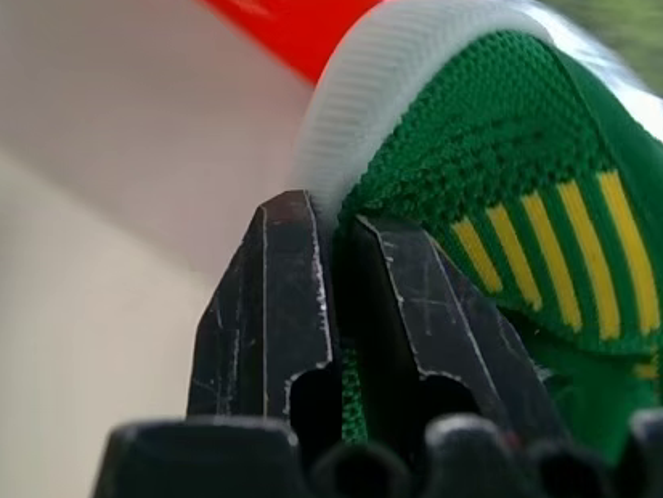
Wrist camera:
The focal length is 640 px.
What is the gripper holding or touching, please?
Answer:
A green knit shoe-like item with a white edge
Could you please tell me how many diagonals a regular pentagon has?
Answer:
A regular pentagon has five diagonals.
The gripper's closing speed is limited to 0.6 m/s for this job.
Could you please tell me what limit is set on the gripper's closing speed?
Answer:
The gripper's closing speed is limited to 0.6 m/s.
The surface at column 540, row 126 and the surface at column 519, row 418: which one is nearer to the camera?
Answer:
the surface at column 519, row 418
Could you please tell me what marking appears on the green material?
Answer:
Yellow stripes
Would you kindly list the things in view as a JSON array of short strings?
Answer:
["black gripper jaws", "green knit shoe-like item with a white edge", "bright red object", "pale plain surface", "blurry green area"]
